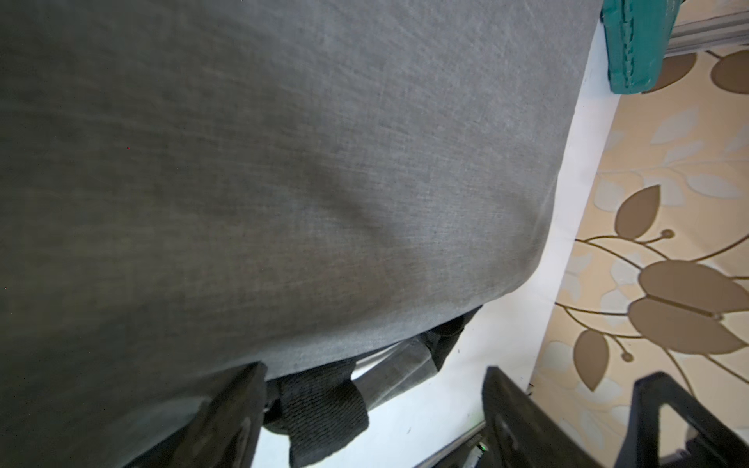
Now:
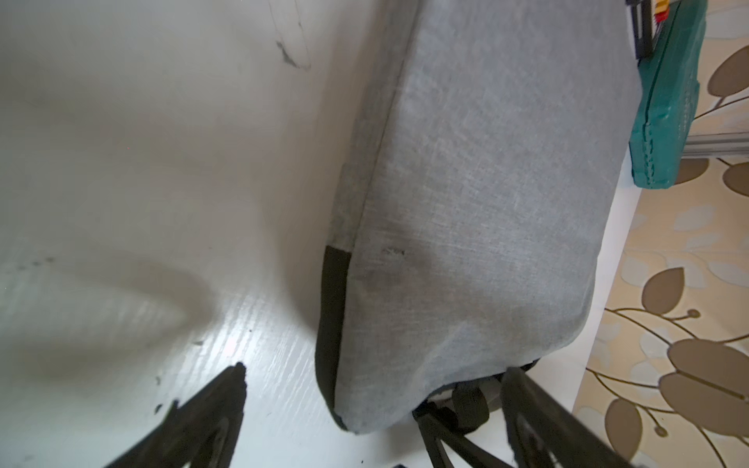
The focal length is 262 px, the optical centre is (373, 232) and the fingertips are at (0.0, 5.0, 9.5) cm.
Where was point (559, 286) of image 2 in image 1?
[486, 214]
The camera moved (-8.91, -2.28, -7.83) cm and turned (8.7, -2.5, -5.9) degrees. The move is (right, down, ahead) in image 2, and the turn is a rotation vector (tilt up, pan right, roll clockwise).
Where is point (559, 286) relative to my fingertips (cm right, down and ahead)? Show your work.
Match in image 1: (486, 214)
Lens distortion: small
With the camera's turn undone = (486, 214) rotated by (-8.7, 2.5, 5.9) degrees = (500, 266)
Shift in x = 500 - 559 = -59 px
Pixels from centre = 500 - 373 = 127 px
Depth = (focal length · move right - pixels from centre · move ahead) / shift = (262 · (-8.91) - 127 · (-7.83)) / (-59) = (-2334.42 - (-994.41)) / (-59) = -1340.01 / (-59) = 22.7 cm
Right of the camera ≈ 16.1 cm
Down from the camera ≈ 4.3 cm
From the fingertips = (right, down, depth) - fingertips = (16.1, 4.3, 22.7) - (0.0, 5.0, 9.5) = (16.1, -0.7, 13.2) cm
Would closing now pinch that exact spot? no
